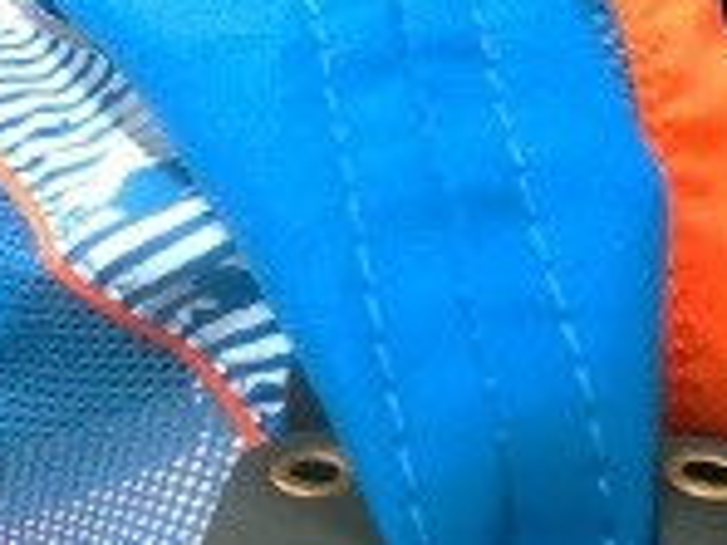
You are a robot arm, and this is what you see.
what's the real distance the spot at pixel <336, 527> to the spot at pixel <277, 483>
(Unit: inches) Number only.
0.3
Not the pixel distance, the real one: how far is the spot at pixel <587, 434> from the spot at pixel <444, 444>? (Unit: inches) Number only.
0.4
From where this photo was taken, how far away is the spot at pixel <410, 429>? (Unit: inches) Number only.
2.9
